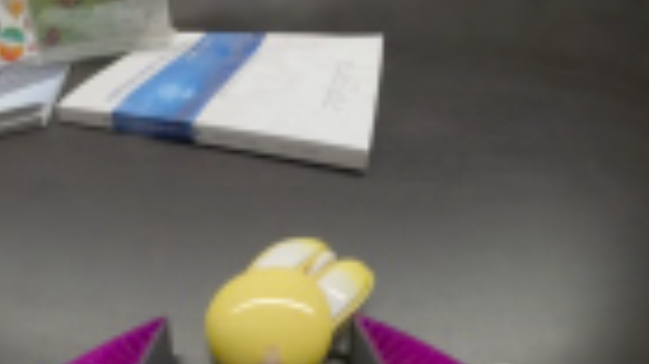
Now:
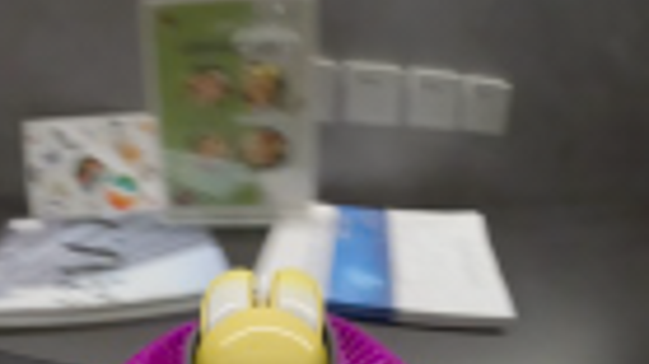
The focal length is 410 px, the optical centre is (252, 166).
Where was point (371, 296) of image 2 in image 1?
[173, 110]
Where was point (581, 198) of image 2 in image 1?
[563, 57]
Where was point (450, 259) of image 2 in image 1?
[312, 78]
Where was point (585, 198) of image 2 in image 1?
[570, 59]
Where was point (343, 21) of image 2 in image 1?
out of view
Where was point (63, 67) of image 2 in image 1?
out of view
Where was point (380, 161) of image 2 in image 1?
out of view
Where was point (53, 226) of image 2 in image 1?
out of view
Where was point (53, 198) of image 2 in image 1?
out of view
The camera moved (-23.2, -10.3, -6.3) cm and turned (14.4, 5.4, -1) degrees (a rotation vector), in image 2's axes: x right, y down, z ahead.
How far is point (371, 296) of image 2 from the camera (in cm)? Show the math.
Same point in image 1: (173, 110)
Lens distortion: too large to triangulate
Depth ≈ 41.1 cm
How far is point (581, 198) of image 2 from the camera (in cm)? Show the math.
Same point in image 1: (563, 57)
Lens distortion: too large to triangulate
Depth ≈ 66.2 cm
